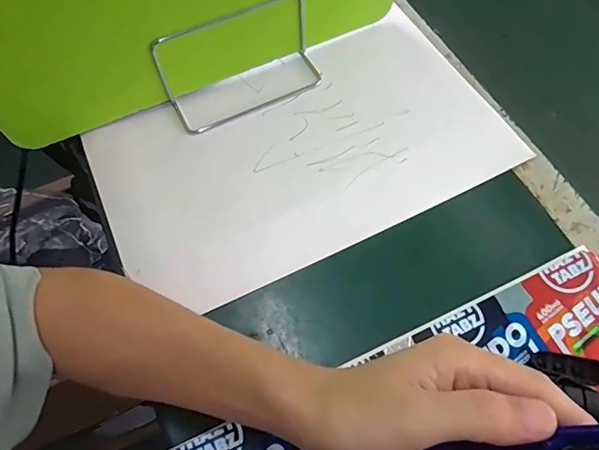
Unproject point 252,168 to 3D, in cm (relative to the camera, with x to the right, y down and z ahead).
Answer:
(-4.3, -5.2, 41.9)

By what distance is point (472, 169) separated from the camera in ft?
1.334

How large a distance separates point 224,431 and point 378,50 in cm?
39.9

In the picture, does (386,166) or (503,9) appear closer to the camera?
(386,166)

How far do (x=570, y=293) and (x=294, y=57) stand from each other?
0.337 metres

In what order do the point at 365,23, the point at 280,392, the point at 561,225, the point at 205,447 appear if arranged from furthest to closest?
the point at 365,23 > the point at 561,225 > the point at 205,447 > the point at 280,392

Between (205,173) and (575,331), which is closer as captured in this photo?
(575,331)

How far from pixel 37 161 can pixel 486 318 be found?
0.867 m

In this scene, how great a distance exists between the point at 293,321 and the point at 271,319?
17 millimetres

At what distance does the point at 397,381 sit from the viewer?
0.215 m

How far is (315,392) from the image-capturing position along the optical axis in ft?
0.774

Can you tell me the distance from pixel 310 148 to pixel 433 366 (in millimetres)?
257

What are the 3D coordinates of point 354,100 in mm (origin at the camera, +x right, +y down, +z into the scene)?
(55, -124, 454)

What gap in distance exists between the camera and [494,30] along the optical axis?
24.61 inches

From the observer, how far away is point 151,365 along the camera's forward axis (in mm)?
280

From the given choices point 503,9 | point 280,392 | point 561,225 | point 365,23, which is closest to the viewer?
point 280,392

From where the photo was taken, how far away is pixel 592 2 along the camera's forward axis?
23.70 inches

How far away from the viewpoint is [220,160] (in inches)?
16.79

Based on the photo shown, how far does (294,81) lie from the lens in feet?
1.524

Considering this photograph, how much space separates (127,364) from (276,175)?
20.5cm

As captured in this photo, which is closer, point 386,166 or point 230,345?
point 230,345

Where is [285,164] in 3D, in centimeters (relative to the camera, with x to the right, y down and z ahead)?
(-1.3, -5.6, 42.3)

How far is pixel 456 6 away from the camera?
1.956 ft
